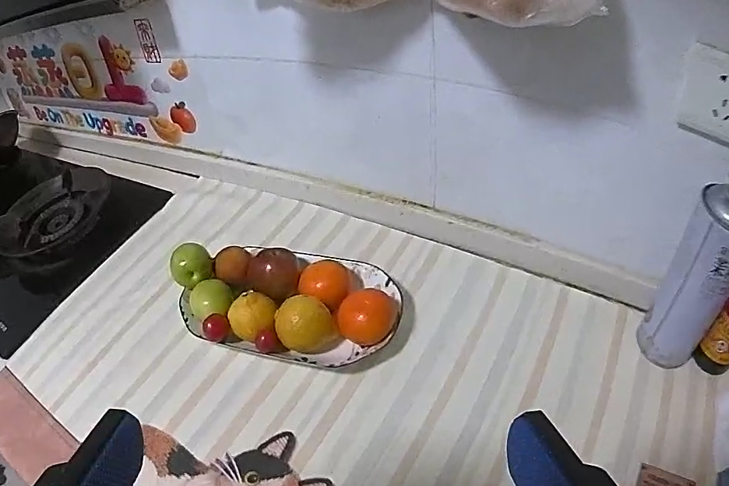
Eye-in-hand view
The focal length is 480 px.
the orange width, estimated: 59 millimetres.
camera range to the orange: 485 millimetres.
